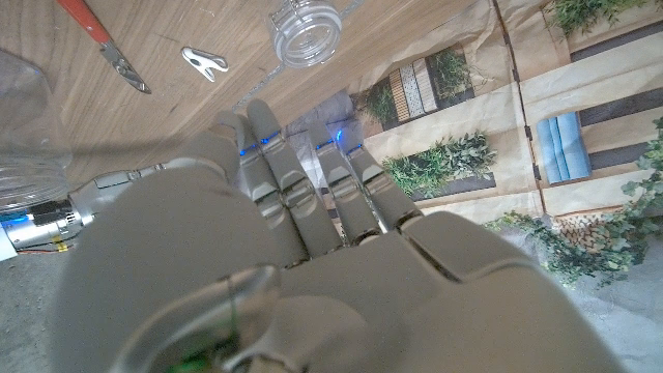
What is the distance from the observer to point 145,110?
15.78 inches

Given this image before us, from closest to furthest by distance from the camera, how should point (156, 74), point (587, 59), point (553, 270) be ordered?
1. point (156, 74)
2. point (587, 59)
3. point (553, 270)

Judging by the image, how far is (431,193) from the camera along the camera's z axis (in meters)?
0.586

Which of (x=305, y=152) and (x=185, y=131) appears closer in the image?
(x=185, y=131)

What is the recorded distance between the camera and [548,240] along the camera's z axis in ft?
1.564

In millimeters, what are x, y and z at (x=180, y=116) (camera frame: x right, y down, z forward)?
(-289, -137, 461)

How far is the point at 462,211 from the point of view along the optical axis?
0.554 m

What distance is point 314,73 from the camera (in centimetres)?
50.6

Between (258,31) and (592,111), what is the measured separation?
1.941 ft

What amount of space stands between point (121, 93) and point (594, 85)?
78.2cm

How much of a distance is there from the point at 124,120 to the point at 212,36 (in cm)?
23.5

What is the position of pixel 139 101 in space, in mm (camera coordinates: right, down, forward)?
(-299, -134, 371)

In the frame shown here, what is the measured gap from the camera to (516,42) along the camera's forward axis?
0.454 m

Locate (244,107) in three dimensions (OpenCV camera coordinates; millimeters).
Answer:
(-186, -178, 531)

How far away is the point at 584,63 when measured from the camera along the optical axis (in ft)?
1.356

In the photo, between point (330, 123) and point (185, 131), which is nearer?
point (185, 131)

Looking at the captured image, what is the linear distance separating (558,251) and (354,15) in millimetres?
575

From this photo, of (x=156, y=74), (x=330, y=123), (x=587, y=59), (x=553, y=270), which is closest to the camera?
(x=156, y=74)

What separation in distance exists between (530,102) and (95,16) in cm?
66.6

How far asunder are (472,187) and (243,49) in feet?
1.758

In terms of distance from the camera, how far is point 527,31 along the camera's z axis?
0.446 metres

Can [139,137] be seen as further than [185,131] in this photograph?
No

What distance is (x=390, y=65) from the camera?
58.5 centimetres
